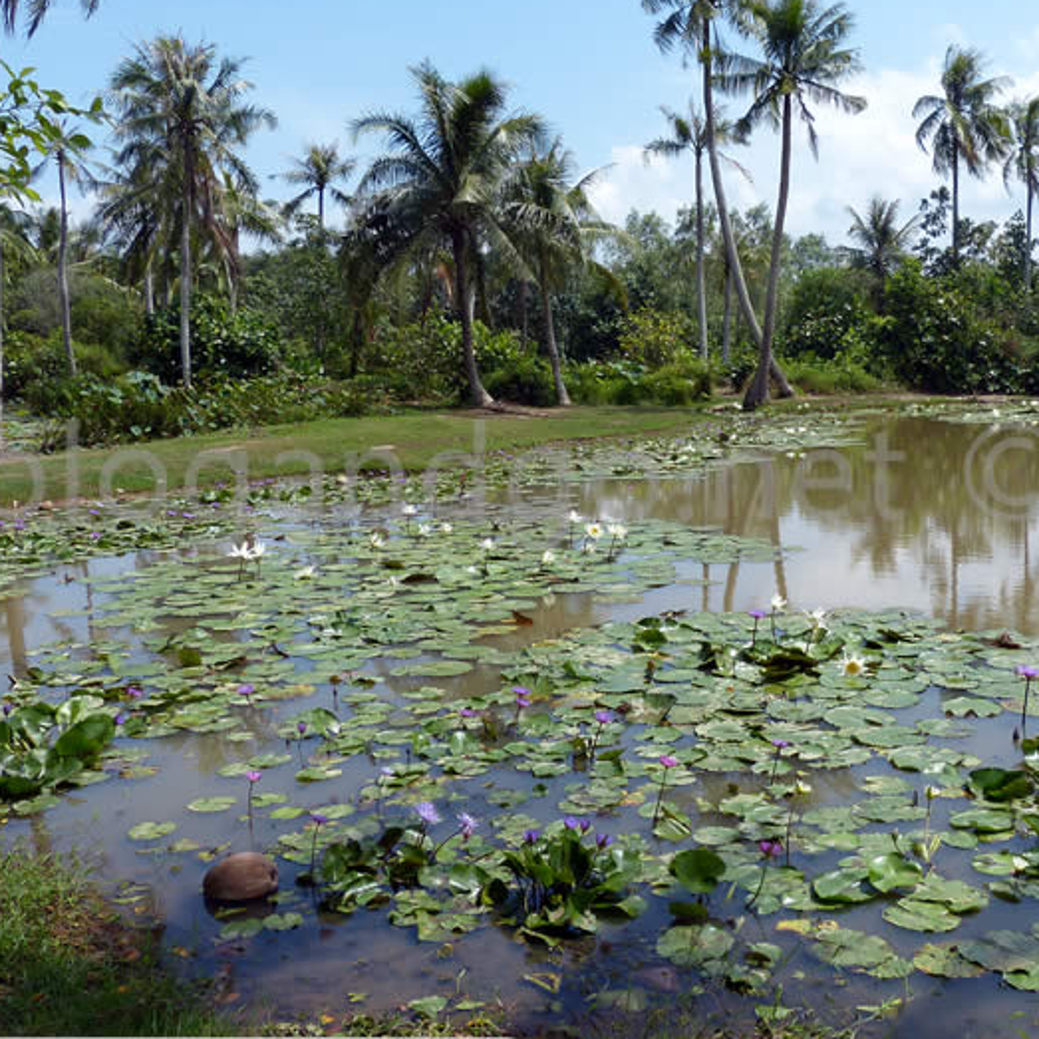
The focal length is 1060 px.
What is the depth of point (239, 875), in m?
3.059
